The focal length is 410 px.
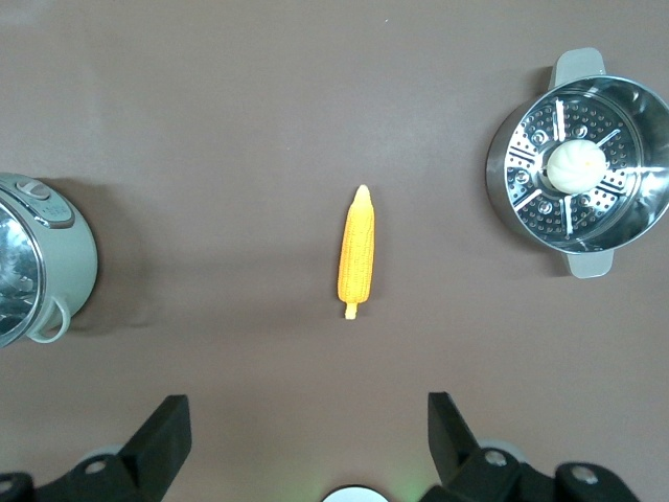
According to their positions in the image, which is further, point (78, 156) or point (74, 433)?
point (74, 433)

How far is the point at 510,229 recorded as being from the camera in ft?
2.05

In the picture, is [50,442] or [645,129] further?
[50,442]

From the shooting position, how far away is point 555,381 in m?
0.67

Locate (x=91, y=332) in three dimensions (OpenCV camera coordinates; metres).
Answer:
(-0.420, 0.136, 0.685)

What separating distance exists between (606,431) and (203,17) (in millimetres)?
932

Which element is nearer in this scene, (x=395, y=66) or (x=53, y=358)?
(x=395, y=66)

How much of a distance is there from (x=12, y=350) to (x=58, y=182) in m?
0.31

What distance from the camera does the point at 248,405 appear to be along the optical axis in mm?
696

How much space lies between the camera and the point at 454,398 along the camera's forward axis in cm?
68.1

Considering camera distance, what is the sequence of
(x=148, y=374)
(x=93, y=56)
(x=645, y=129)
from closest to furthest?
(x=645, y=129), (x=93, y=56), (x=148, y=374)

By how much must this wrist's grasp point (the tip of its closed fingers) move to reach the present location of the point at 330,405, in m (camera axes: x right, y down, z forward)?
(0.000, 0.201, 0.527)

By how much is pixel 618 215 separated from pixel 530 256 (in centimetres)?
14.0

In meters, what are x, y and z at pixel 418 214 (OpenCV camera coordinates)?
(0.128, -0.059, 0.635)

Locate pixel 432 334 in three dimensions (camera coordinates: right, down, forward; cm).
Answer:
(15.6, 13.4, 66.5)

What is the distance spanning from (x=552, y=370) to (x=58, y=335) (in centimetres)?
76.2

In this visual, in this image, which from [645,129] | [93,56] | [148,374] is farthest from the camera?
[148,374]

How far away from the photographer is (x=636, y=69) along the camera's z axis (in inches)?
23.13

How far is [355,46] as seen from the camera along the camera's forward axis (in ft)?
1.96

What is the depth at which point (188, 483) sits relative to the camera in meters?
0.72

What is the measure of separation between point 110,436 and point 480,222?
739mm

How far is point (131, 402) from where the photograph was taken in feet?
2.31

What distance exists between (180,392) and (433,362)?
436 mm

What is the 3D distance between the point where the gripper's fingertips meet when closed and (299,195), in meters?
0.50

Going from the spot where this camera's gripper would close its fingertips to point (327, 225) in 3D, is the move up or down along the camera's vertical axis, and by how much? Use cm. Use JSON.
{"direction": "up", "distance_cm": 10.3}

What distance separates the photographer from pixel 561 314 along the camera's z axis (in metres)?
0.65

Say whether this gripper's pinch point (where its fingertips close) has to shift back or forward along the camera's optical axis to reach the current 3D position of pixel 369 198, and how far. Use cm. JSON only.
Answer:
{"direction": "forward", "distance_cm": 45.0}
